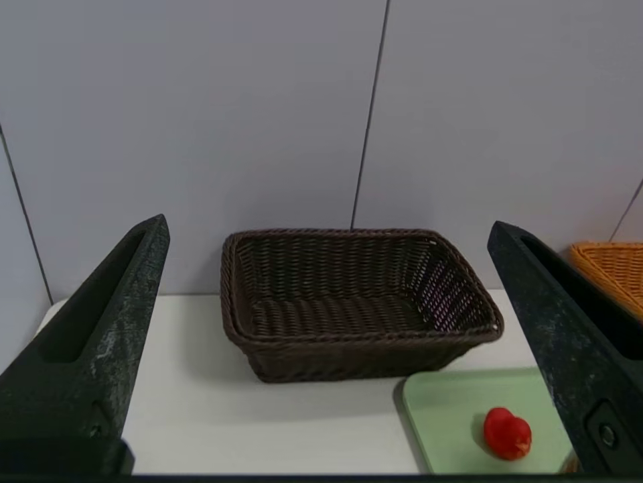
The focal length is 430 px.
Compared with the brown basket near <355, 304>, is the green tray near <447, 398> down or up in the picture? down
width of the brown basket near <355, 304> more than 400 mm? (yes/no) no
what sideways direction should the green tray near <447, 398> move in to be centred in the image horizontally? left
